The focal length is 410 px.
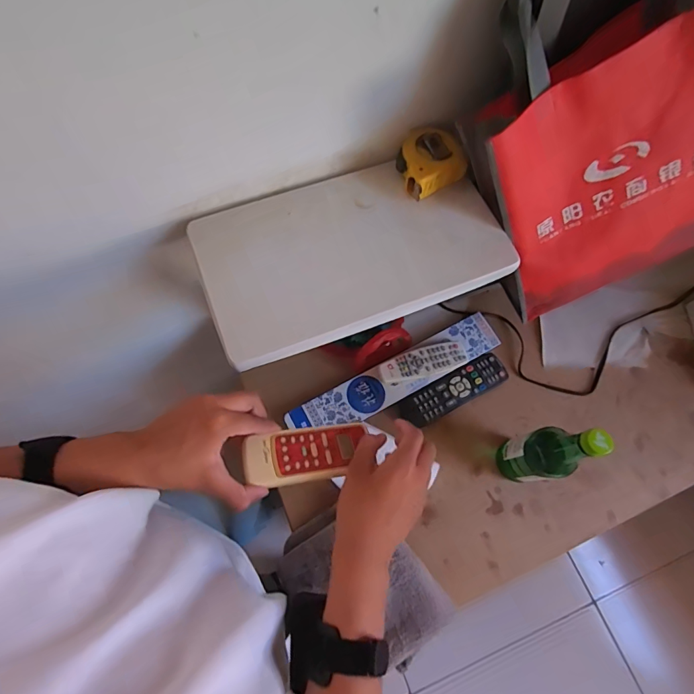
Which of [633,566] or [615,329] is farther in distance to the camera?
[633,566]

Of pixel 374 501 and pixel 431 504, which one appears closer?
pixel 374 501

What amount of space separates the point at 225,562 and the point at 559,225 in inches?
20.30

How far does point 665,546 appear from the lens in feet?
4.33

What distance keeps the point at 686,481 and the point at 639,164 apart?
0.48 meters

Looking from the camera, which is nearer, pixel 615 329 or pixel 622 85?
pixel 622 85

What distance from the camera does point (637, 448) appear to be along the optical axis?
2.057ft

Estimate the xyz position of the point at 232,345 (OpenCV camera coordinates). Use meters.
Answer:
(-0.120, -0.002, 0.426)

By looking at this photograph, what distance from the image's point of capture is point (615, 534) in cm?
139.9

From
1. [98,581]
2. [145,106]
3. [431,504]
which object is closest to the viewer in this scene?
[98,581]

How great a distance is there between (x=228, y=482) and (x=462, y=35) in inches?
19.27

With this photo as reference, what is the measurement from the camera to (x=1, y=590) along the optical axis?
0.593 feet

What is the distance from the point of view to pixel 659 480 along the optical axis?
611 millimetres

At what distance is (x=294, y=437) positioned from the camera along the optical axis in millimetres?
413

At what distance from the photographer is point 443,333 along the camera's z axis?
0.68 meters

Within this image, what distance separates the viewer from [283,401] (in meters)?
0.65

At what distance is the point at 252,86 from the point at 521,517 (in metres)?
0.63

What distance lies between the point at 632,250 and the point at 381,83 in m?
0.38

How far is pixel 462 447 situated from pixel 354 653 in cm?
37.3

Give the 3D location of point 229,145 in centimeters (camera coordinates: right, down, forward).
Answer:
(-11.6, -19.8, 39.9)

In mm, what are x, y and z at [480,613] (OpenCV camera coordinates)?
(401, 804, 1222)

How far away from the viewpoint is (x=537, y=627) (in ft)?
3.86

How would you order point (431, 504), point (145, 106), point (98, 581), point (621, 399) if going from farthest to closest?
point (621, 399) → point (431, 504) → point (145, 106) → point (98, 581)
